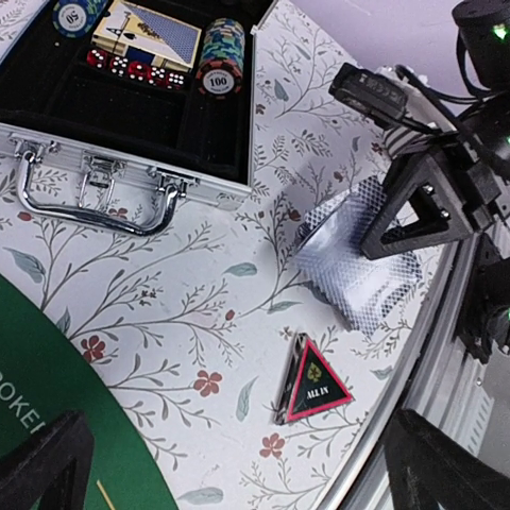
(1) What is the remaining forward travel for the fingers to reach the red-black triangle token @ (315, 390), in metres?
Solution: 0.108 metres
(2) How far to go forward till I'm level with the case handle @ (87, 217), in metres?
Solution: 0.137 metres
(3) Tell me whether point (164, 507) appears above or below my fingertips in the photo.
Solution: Below
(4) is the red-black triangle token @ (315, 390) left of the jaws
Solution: No
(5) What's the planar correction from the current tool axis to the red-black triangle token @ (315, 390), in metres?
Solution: Right: 0.053 metres, down: 0.101 metres
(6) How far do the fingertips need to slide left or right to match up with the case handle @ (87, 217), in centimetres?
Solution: Left: 9.4 centimetres
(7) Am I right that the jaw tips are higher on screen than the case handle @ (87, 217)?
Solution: No
